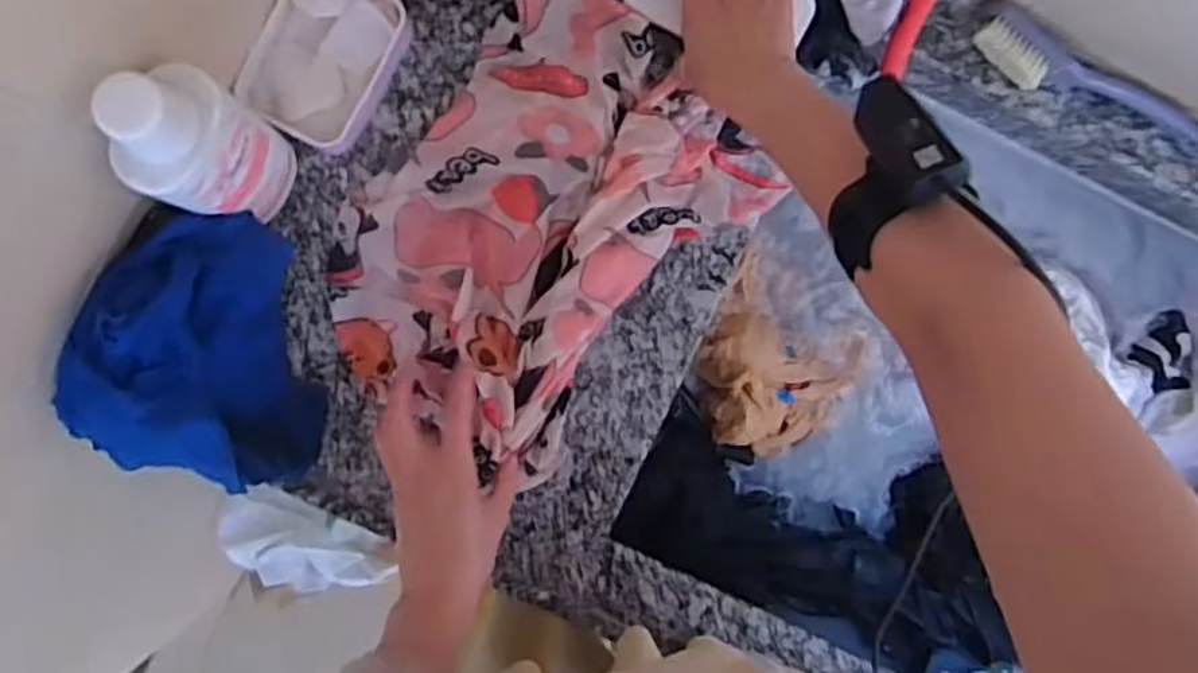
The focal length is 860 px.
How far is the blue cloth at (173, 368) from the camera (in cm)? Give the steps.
Endpoints: (231, 215), (231, 493)
Actual span: about 19.5 cm
Apparent span = 493 - 215 = 278 px
Depth = focal length * actual span / apparent span = 860 * 19.5 / 278 = 60.3 cm
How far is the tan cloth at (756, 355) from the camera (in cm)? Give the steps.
Endpoints: (751, 246), (771, 457)
Actual span: about 19.7 cm
Apparent span = sqrt((771 - 751)^2 + (457 - 246)^2) = 212 px
Depth = focal length * actual span / apparent span = 860 * 19.7 / 212 = 79.9 cm
